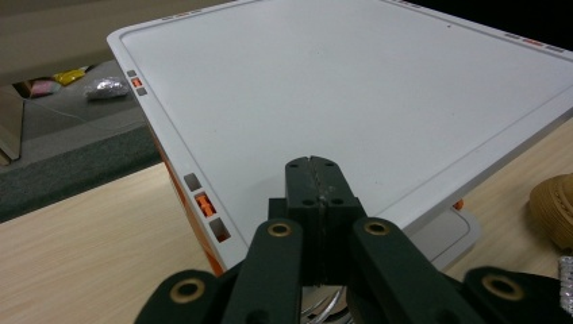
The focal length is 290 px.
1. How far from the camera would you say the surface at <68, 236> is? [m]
0.299 m
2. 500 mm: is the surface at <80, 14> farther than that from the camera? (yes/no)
Yes
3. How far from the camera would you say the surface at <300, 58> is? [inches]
7.7 in
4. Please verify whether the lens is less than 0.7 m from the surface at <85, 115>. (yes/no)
No
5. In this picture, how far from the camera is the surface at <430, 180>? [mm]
96 mm
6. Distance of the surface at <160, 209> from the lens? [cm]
32.1 cm
